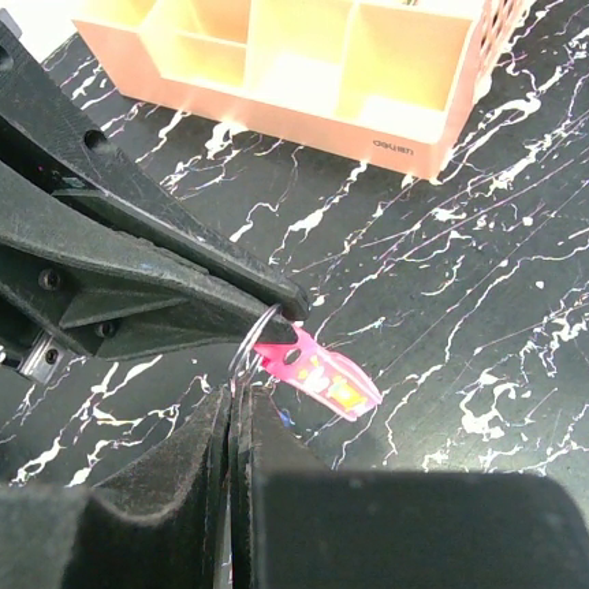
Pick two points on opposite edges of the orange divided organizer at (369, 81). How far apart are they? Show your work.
Physical size ≈ 32.9 cm
Edge pixels: (119, 89), (485, 89)
Size in the image = 485 − 119 = 366 px
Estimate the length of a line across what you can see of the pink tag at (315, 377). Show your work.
Physical size ≈ 1.8 cm
Edge pixels: (306, 392), (331, 353)
Size in the image = √((331 − 306)² + (392 − 353)²) = 46 px
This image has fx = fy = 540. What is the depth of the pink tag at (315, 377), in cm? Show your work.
Distance = focal length × physical size / size in the image = 540 × 1.8 / 46 = 21.1 cm
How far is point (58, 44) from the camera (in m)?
0.59
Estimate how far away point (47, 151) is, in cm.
14.8
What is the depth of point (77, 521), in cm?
3.8
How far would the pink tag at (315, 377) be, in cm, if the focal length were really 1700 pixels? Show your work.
Distance = focal length × physical size / size in the image = 1700 × 1.8 / 46 = 66.5 cm
